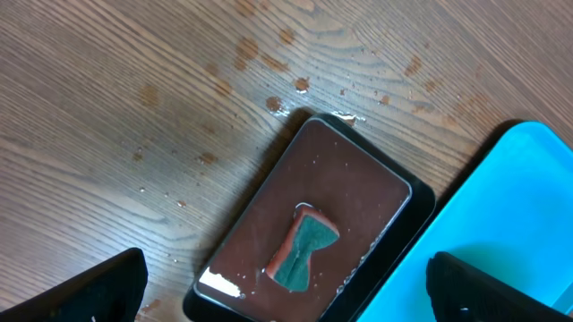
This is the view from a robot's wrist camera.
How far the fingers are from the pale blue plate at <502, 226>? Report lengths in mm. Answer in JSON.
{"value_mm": 436}
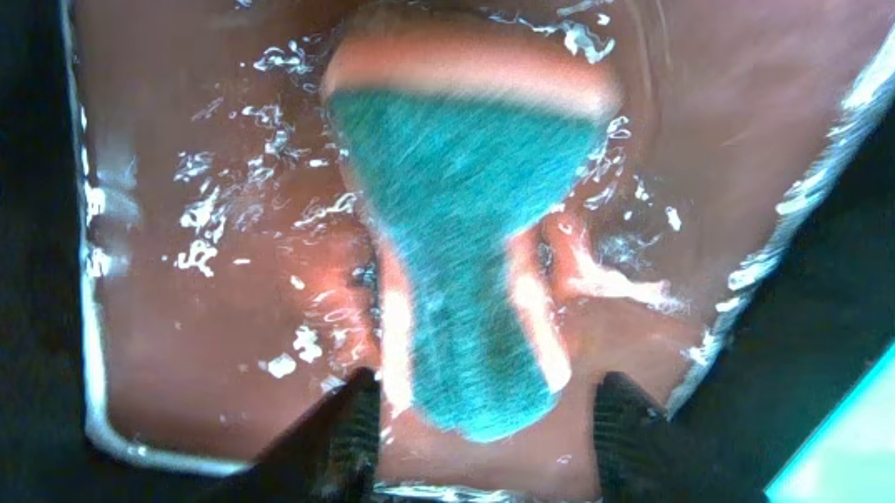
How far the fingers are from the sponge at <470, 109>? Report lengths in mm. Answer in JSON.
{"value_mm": 50}
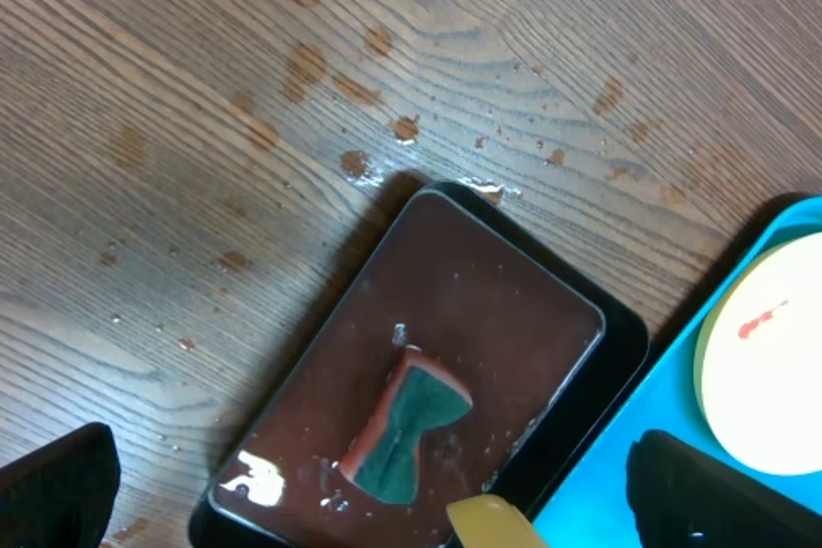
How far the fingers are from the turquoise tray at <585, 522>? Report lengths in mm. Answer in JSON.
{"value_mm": 382}
